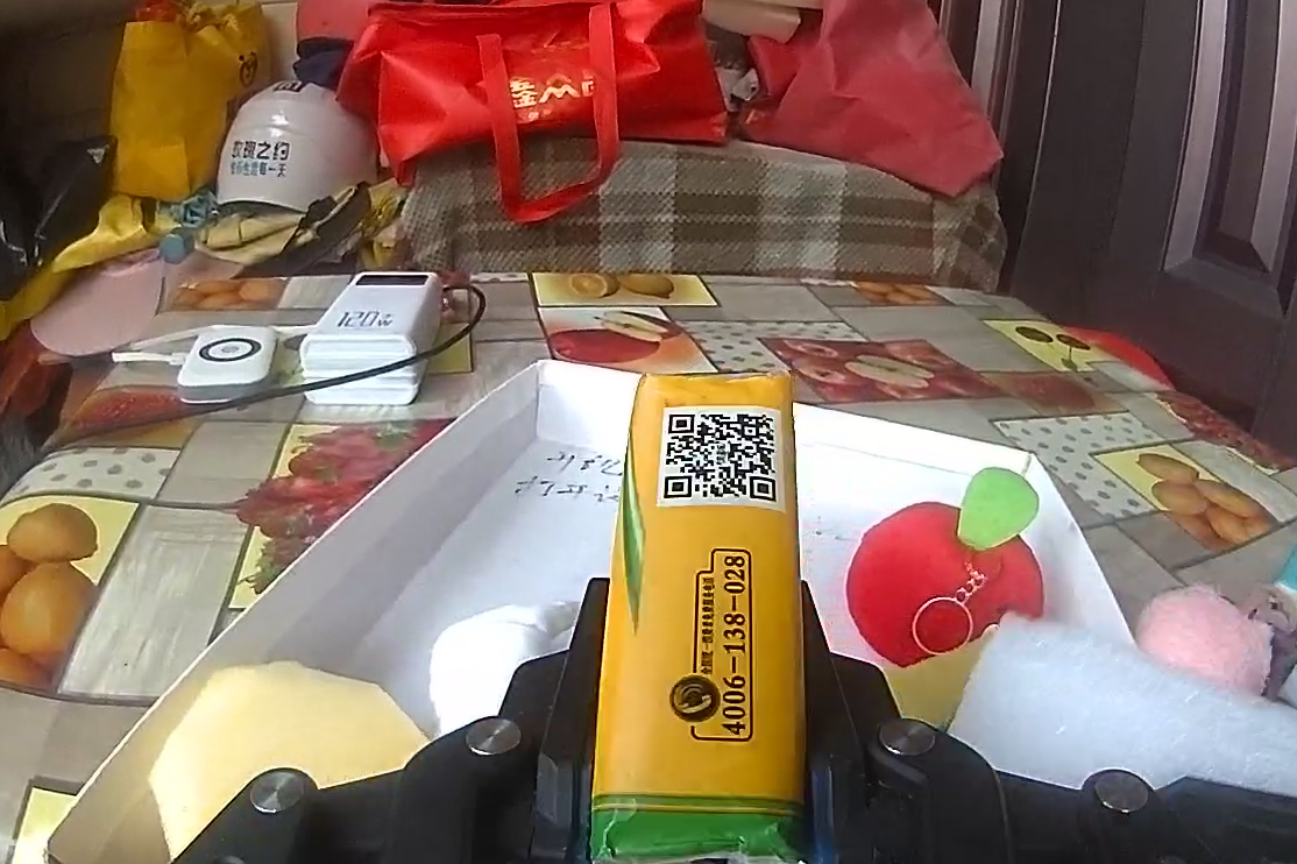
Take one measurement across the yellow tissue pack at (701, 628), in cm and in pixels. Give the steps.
Real size: about 2.4 cm
Opposite edges: (606, 628), (800, 628)
Size in the image = 800 - 606 = 194 px
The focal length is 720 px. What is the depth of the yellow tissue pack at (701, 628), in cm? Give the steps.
Depth = focal length * real size / size in the image = 720 * 2.4 / 194 = 8.9 cm
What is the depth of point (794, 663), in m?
0.083
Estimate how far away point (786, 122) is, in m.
0.821
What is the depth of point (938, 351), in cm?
58.2
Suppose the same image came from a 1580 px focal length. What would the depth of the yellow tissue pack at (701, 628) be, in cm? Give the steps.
Depth = focal length * real size / size in the image = 1580 * 2.4 / 194 = 19.5 cm
